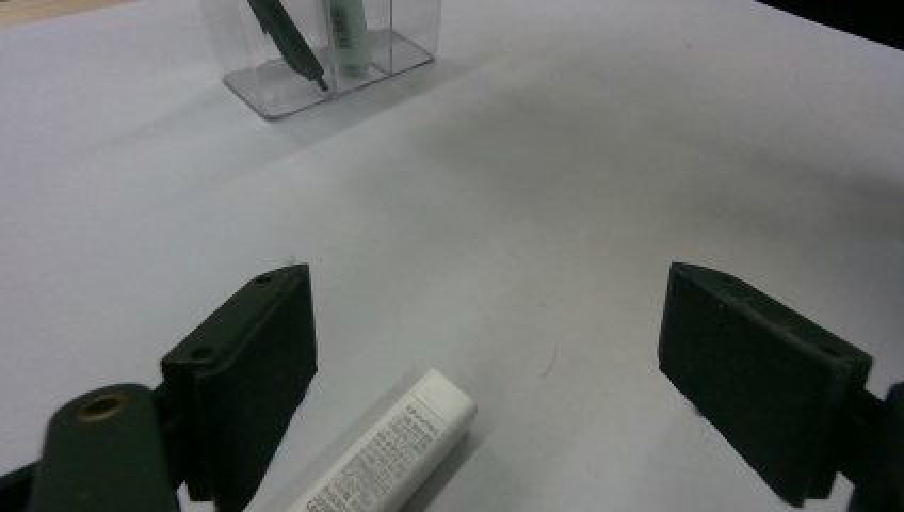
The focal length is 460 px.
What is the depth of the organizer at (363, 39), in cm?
27.9
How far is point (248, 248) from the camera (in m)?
0.195
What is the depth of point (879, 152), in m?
0.297
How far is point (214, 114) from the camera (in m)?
0.253
